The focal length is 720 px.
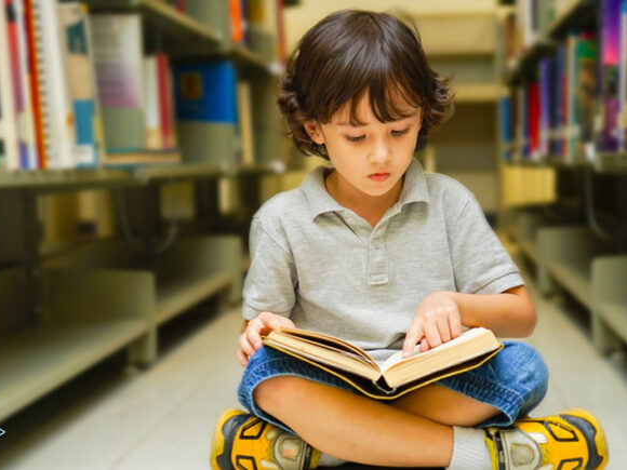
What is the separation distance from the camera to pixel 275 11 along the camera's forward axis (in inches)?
119

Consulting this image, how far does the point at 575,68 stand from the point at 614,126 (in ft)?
1.71

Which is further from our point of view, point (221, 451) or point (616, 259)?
point (616, 259)

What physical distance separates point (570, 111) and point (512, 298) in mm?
1474

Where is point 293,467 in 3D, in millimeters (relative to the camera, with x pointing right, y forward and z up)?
(-24, 851, -274)

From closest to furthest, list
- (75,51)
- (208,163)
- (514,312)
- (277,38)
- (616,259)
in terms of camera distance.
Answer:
(514,312)
(75,51)
(616,259)
(208,163)
(277,38)

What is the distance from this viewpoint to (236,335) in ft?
6.54

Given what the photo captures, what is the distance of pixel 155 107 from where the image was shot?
2.03 m

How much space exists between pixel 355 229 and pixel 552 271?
1593mm

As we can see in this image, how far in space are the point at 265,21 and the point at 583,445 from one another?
2419 millimetres

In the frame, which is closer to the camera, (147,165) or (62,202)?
(147,165)

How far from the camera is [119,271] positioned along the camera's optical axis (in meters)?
1.69

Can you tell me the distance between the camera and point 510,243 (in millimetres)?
3680

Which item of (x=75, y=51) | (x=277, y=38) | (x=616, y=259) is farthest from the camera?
(x=277, y=38)

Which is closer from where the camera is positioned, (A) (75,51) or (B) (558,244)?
(A) (75,51)

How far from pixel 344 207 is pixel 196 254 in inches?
66.0

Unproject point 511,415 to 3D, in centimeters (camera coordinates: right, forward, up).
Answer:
(22, 82, -20)

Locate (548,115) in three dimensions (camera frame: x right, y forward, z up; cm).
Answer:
(83, 254, 42)

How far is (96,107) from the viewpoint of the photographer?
1.45 m

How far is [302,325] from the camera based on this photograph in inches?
35.1

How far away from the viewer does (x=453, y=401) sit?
33.0 inches

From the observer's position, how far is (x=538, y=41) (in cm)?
244

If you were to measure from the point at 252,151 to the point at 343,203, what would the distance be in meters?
2.08
